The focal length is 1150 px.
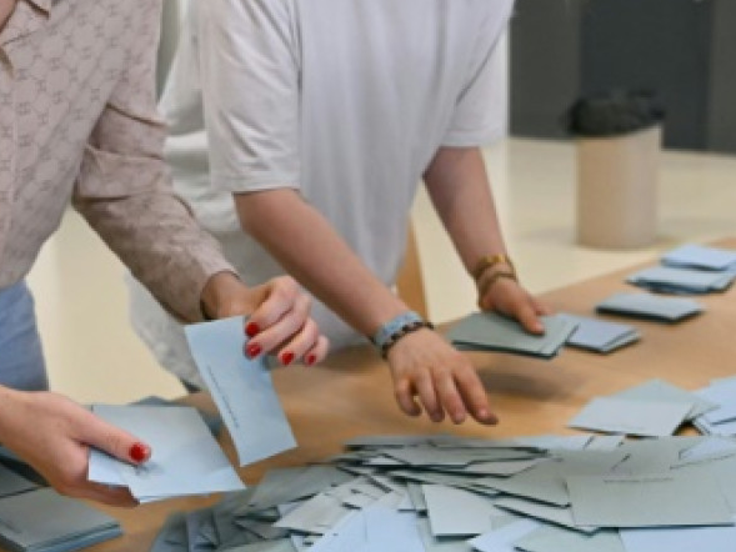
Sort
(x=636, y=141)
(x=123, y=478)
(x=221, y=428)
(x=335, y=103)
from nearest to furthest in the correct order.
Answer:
1. (x=123, y=478)
2. (x=221, y=428)
3. (x=335, y=103)
4. (x=636, y=141)

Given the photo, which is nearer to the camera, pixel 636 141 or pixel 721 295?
pixel 721 295

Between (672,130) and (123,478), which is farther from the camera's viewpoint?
(672,130)

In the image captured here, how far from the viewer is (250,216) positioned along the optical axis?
1.49 metres

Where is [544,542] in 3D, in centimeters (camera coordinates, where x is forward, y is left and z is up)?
(94, -15, -22)

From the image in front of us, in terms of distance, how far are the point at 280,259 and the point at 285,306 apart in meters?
0.32

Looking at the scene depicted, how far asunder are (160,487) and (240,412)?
12cm

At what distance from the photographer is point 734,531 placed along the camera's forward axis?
94 cm

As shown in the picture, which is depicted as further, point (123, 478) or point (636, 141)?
point (636, 141)

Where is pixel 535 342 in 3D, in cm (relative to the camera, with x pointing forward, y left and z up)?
(155, -23, -9)

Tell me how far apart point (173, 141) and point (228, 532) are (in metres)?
0.83

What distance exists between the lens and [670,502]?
39.2 inches

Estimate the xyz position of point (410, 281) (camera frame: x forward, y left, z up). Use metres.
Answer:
(2.12, -0.08, -0.01)

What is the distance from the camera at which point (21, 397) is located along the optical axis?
1029 millimetres

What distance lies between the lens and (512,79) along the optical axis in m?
8.35

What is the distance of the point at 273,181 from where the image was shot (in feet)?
4.81

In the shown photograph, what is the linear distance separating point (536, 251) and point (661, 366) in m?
3.45

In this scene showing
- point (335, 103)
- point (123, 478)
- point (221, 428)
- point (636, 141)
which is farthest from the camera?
point (636, 141)

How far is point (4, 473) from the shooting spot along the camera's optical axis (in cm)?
125

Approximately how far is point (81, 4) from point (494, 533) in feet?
2.35

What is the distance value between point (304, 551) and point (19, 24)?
2.01ft

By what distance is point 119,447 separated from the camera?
3.26 ft

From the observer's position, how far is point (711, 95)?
7199 millimetres
